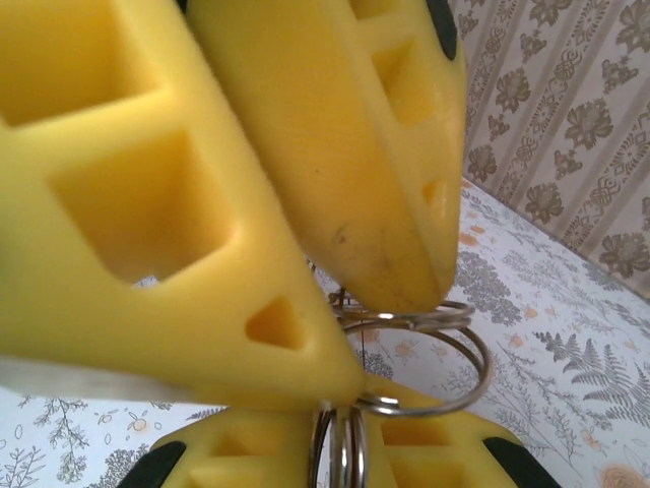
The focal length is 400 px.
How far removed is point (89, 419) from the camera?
0.303 m

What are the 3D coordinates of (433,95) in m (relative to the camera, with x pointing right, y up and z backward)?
(0.015, 0.021, -0.056)

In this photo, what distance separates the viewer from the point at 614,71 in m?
0.536

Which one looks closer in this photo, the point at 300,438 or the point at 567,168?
the point at 300,438

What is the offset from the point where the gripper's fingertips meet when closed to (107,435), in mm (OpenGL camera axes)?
(-168, -109, -203)

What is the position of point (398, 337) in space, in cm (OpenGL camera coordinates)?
(7.4, -9.7, -41.3)

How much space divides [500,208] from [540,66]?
0.755ft

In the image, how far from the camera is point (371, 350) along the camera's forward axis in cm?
39.5

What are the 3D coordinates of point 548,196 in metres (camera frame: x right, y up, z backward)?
(0.365, 0.078, -0.651)

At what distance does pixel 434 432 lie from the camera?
0.070 meters

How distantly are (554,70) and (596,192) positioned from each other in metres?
0.198

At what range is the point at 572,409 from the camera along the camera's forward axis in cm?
37.3

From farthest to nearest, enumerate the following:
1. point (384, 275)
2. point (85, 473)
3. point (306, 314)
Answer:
point (85, 473)
point (384, 275)
point (306, 314)

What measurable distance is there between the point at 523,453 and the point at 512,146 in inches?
28.48

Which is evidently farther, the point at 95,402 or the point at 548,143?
the point at 548,143

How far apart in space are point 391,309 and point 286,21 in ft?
0.142

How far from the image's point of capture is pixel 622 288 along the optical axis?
0.539 meters

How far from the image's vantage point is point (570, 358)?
0.424 m

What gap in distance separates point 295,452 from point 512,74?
748 mm

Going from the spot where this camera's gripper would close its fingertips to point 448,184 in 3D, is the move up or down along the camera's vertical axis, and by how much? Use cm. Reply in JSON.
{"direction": "up", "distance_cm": 4.4}

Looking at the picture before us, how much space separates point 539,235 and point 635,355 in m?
0.224

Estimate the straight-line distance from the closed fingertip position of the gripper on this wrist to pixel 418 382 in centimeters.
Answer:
30.8

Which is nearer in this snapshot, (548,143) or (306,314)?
(306,314)

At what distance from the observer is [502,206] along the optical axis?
670 mm

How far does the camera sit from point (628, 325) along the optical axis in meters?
0.478

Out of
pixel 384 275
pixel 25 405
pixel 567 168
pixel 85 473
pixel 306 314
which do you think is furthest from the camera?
pixel 567 168

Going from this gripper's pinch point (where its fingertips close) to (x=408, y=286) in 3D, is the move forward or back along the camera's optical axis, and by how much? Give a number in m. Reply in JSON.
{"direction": "back", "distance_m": 0.034}
